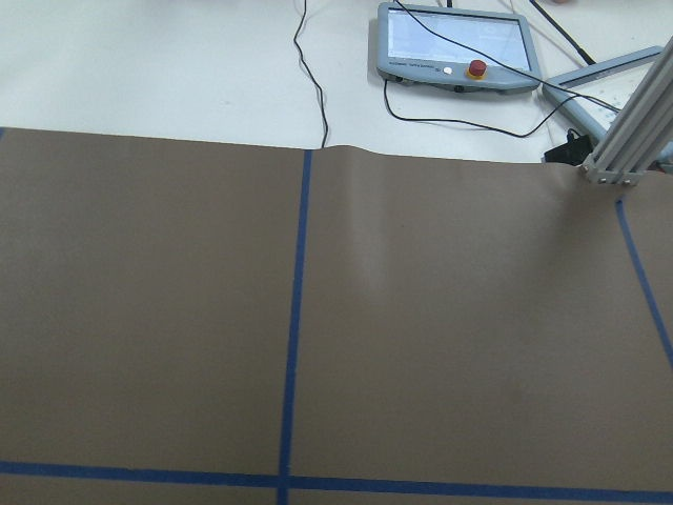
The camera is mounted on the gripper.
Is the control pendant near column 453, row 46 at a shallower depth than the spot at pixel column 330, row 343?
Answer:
no
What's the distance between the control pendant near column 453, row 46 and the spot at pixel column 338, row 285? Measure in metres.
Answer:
It comes to 0.599 metres.
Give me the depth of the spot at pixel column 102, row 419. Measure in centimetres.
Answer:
Its depth is about 44.8 centimetres.
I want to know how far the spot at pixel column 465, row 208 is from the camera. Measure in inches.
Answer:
About 23.7 inches from the camera.
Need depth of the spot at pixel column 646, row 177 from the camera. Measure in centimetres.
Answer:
The spot at pixel column 646, row 177 sits about 64.6 centimetres away.
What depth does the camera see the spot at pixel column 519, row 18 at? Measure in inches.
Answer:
About 37.9 inches from the camera.
